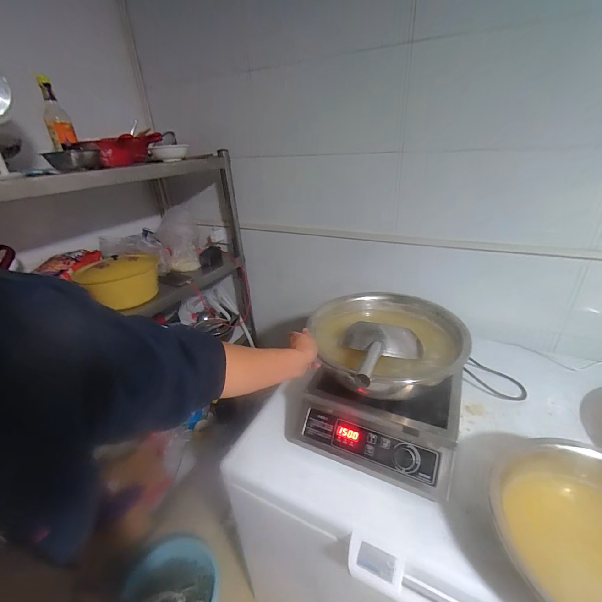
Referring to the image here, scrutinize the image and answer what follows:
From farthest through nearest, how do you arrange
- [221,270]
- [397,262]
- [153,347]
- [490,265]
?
[221,270], [397,262], [490,265], [153,347]

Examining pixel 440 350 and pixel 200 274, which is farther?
pixel 200 274

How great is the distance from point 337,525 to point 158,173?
3.566ft

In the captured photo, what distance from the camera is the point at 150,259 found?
1124 mm

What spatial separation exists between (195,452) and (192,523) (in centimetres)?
29.5

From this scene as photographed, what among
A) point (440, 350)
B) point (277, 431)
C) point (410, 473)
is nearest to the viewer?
point (410, 473)

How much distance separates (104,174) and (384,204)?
103.9 cm

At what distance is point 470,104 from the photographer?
2.970 ft

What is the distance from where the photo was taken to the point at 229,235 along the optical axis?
1.535m

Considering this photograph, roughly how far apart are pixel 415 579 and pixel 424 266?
0.974 metres

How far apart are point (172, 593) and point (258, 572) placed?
32.2 centimetres

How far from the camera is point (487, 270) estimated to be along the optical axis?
1.142 meters

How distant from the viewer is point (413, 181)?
1.182m

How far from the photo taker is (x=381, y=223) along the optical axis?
4.795 ft

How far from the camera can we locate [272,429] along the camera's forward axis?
0.815 m

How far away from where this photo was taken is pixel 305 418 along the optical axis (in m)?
0.758

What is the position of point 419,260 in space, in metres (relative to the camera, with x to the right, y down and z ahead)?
(0.472, -0.161, 1.224)

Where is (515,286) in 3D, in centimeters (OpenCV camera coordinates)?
(78.3, -5.5, 112.2)

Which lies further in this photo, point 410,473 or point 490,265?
point 490,265

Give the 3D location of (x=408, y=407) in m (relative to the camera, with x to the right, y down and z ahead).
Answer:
(0.279, 0.276, 0.794)

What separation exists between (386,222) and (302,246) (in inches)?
16.40

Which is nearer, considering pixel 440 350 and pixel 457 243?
pixel 440 350

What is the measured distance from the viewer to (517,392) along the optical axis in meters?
0.886
